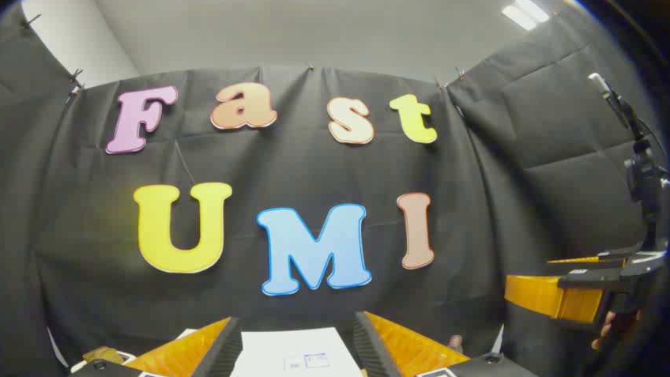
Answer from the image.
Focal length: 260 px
**Question:** Need depth of the spot at pixel (323, 28) from the camera.
Options: 6908 millimeters | 13054 millimeters | 1934 millimeters | 3655 millimeters
**Answer:** 1934 millimeters

**Question:** Need depth of the spot at pixel (382, 199) from the camera.
Options: 1928 millimeters | 473 millimeters | 955 millimeters
**Answer:** 955 millimeters

**Question:** Need depth of the spot at pixel (98, 318) from the camera.
Options: 453 millimeters | 217 millimeters
**Answer:** 453 millimeters

**Question:** Need depth of the spot at pixel (194, 284) from the camera.
Options: 1954 millimeters | 1139 millimeters | 664 millimeters
**Answer:** 664 millimeters

**Question:** Need depth of the spot at pixel (476, 135) from the camera.
Options: 1120 millimeters | 690 millimeters
**Answer:** 1120 millimeters

**Question:** Need depth of the spot at pixel (408, 94) from the camera.
Options: 2219 millimeters | 1205 millimeters
**Answer:** 1205 millimeters

